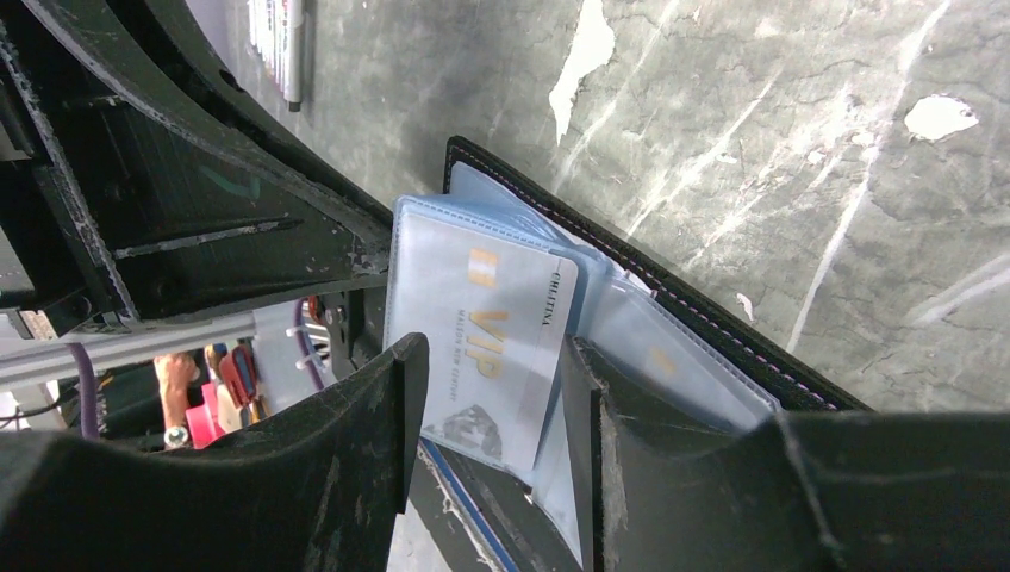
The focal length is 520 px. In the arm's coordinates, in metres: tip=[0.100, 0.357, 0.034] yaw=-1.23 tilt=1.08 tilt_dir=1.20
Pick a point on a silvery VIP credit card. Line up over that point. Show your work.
Silvery VIP credit card: at (481, 291)
Spot straight below the gripper: (509, 344)
Error right in the image ≈ -0.005 m
Error up in the image ≈ 0.017 m
Image right, in the arm's axes = (cos(yaw), sin(yaw)) = (cos(-1.23), sin(-1.23)) = (0.334, -0.942)
Image up, in the arm's axes = (-sin(yaw), cos(yaw)) = (0.942, 0.334)
Move = error right × image right + error up × image up = -0.005 × (0.334, -0.942) + 0.017 × (0.942, 0.334) = (0.014, 0.010) m
Target = tip + move = (0.100, 0.357) + (0.014, 0.010) = (0.114, 0.367) m
Distance to move = √(0.014² + 0.010²) = 0.017 m
Lined up to begin with (within 0.02 m)? 0.017 < 0.02, so yes
